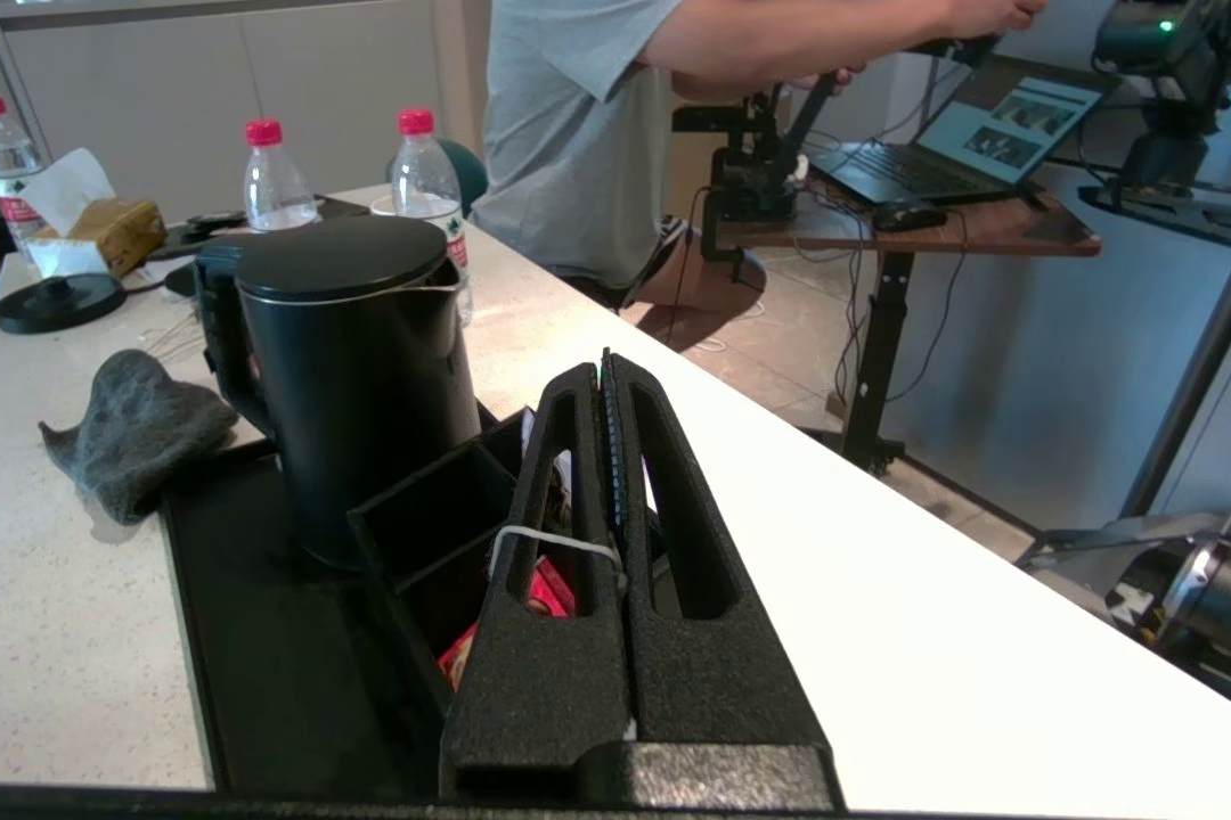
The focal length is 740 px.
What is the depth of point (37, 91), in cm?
172.0
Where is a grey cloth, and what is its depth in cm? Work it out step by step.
Location: (155, 423)
Edges: (77, 485), (179, 382)
Size in pixels = √((179 - 77)² + (485 - 382)²) = 145 px
Physical size ≈ 11.2 cm
Depth = focal length × physical size / size in pixels = 740 × 11.2 / 145 = 57.2 cm
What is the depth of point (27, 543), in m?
0.509
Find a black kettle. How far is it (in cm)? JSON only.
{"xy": [333, 288], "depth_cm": 36.5}
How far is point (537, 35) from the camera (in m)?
1.046
